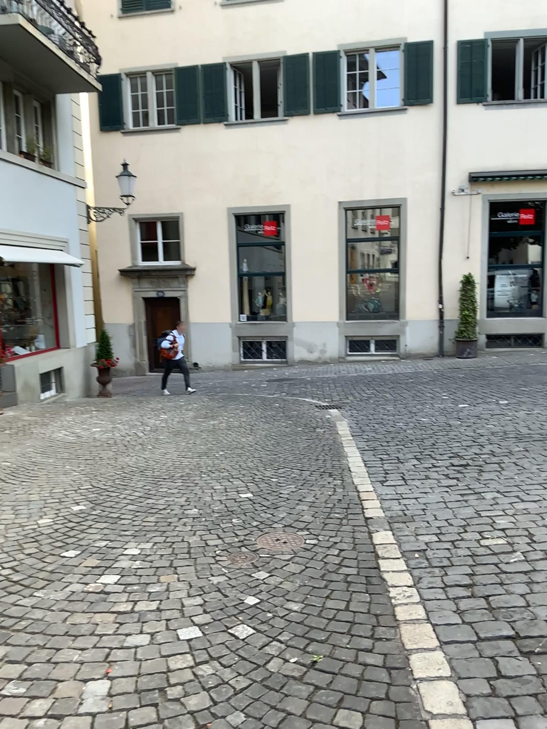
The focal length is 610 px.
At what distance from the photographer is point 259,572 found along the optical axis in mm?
3281

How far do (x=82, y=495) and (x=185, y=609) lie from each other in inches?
85.3

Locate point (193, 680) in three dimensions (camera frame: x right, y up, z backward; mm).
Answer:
(-308, -1212, -2307)

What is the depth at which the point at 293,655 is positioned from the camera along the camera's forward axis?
2.48m

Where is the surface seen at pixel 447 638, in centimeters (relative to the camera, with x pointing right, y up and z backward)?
(73, -117, -256)

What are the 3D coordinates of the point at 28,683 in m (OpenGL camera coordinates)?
(-0.94, -1.22, -2.31)

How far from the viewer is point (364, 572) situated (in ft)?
10.7

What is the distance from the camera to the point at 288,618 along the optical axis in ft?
9.14

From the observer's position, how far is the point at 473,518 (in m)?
3.96

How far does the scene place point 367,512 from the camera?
165 inches

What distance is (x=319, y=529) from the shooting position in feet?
12.8

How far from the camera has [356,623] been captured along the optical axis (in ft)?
8.95

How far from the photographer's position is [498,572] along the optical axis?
10.4 feet

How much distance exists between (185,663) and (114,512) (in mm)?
2069
